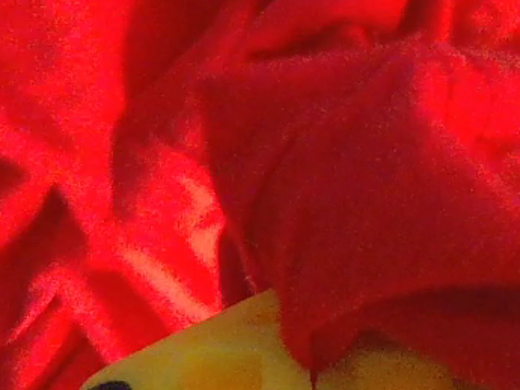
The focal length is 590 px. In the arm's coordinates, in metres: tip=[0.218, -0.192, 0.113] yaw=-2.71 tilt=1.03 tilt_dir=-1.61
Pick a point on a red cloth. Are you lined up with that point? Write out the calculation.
Red cloth: at (116, 42)
Where the gripper would land if it went straight down: (313, 324)
Error right in the picture ≈ -0.018 m
Error up in the picture ≈ 0.075 m
Picture right, in the arm's axes = (cos(yaw), sin(yaw)) = (cos(-2.71), sin(-2.71)) = (-0.908, -0.418)
Picture up, in the arm's axes = (-sin(yaw), cos(yaw)) = (0.418, -0.908)
Move = error right × picture right + error up × picture up = -0.018 × (-0.908, -0.418) + 0.075 × (0.418, -0.908) = (0.048, -0.061) m
New position = tip + move = (0.218, -0.192) + (0.048, -0.061) = (0.266, -0.253) m
Length of the move = √(0.048² + (-0.061)²) = 0.078 m
Lined up (within 0.02 m)? 0.078 ≥ 0.02, so no
